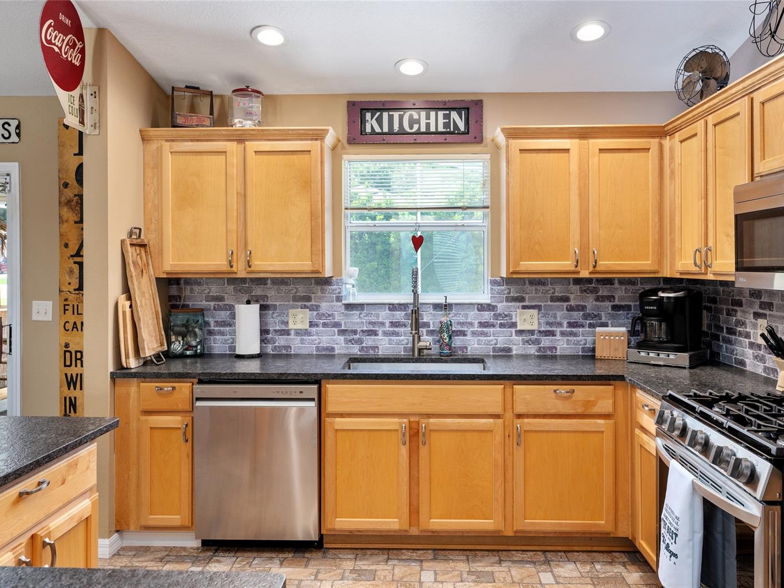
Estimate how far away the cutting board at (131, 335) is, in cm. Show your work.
Edges: (119, 296), (135, 368)
Actual size ~ 38.2 cm
Apparent size = sqrt((135 - 119)**2 + (368 - 296)**2) = 74 px
Focal length ~ 590 px
Depth = focal length * actual size / apparent size = 590 * 38.2 / 74 = 304.6 cm
